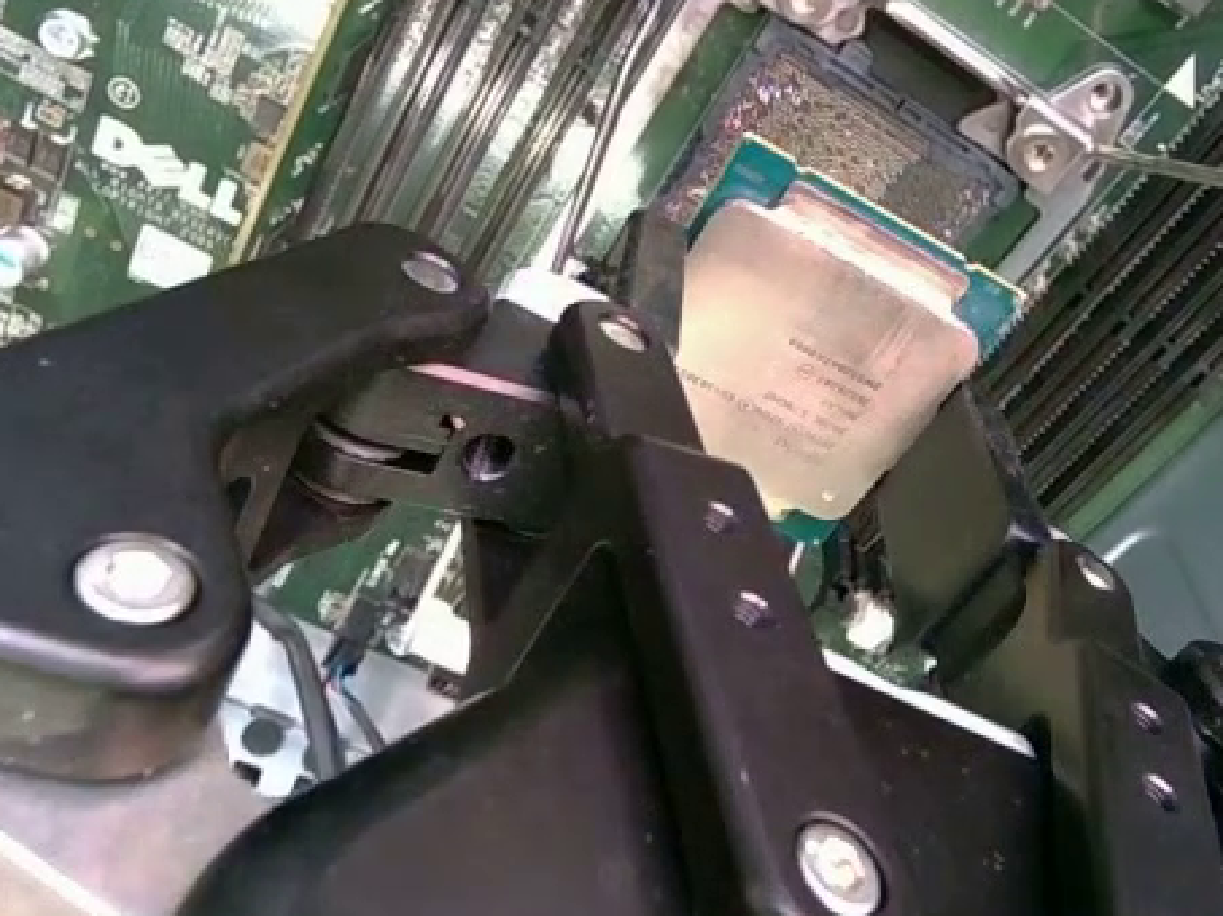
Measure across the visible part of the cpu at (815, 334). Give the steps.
True size ~ 4.4 cm
Opposite edges: (690, 225), (923, 429)
Size in pixels = sqrt((923 - 690)**2 + (429 - 225)**2) = 310 px
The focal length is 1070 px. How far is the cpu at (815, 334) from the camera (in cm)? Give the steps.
Depth = focal length * true size / size in pixels = 1070 * 4.4 / 310 = 15.2 cm
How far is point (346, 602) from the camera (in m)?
0.243
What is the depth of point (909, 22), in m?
0.162
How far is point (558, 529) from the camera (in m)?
0.097
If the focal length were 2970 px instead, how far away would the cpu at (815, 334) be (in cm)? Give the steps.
Depth = focal length * true size / size in pixels = 2970 * 4.4 / 310 = 42.2 cm
